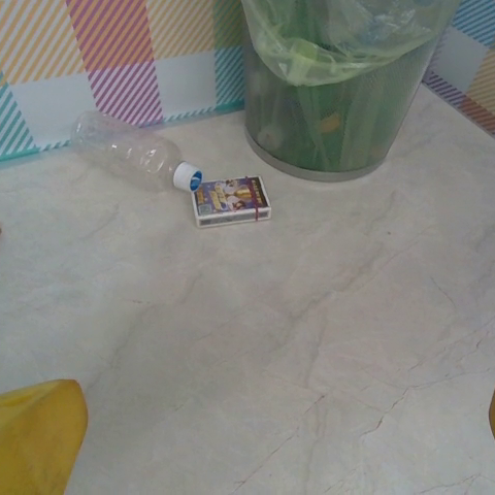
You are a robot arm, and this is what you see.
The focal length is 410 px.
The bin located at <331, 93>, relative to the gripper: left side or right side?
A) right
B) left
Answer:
A) right
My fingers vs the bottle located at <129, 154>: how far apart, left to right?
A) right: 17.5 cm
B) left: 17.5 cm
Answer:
B) left: 17.5 cm
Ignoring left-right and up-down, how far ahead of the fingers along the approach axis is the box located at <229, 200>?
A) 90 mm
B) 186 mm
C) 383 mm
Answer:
C) 383 mm
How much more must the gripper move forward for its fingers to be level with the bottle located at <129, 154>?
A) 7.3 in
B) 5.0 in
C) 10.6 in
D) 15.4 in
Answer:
D) 15.4 in
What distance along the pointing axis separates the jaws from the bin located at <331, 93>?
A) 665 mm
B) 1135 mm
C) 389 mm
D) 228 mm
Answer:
C) 389 mm
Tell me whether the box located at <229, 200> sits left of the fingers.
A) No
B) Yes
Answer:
B) Yes
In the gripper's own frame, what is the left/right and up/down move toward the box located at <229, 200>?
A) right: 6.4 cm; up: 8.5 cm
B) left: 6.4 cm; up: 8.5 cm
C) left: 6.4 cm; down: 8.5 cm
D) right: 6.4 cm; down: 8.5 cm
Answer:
C) left: 6.4 cm; down: 8.5 cm
